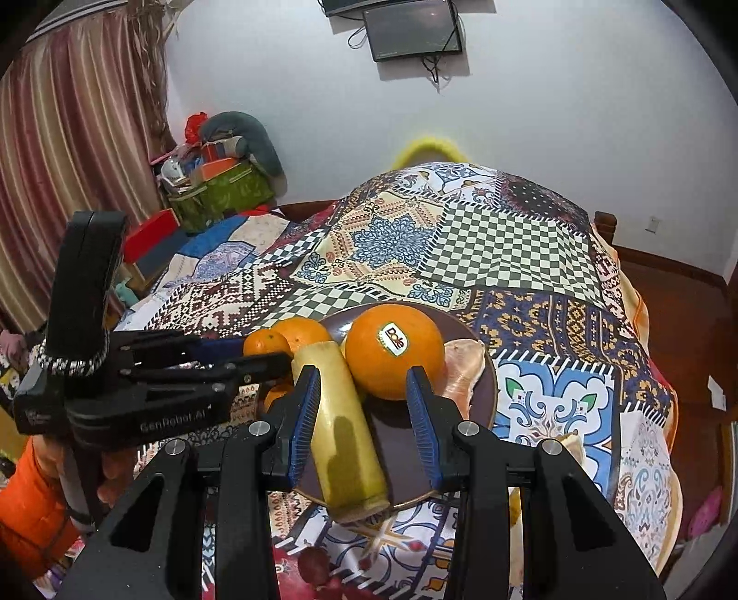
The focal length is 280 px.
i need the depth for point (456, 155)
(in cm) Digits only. 114.3
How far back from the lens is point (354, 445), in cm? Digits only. 14.1
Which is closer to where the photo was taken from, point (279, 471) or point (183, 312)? point (279, 471)
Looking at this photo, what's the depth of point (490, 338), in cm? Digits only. 23.9
